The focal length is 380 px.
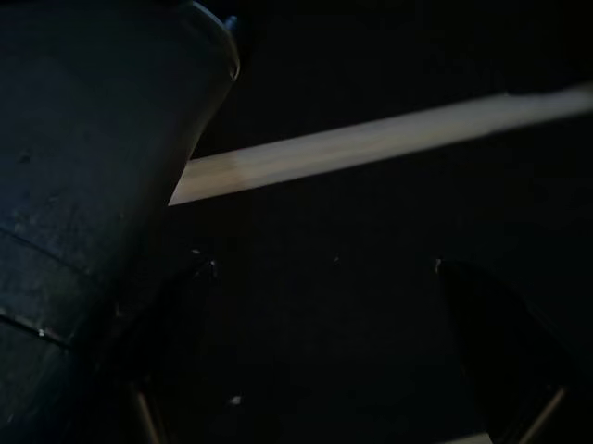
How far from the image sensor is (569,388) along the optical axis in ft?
0.21
